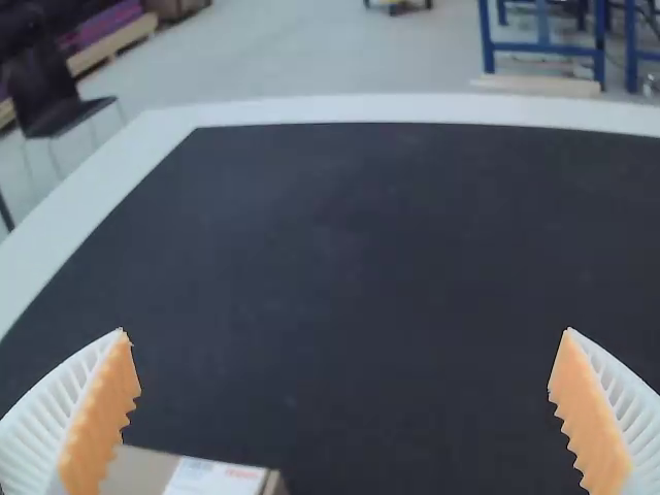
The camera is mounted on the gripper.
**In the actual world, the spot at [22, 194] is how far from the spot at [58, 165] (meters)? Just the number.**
0.31

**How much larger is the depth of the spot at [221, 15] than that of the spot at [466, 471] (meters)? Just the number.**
4.83

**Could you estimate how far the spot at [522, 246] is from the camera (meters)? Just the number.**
0.66

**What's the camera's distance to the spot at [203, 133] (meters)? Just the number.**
1.10

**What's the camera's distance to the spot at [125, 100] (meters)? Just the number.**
3.80

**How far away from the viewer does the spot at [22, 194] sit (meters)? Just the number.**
3.06

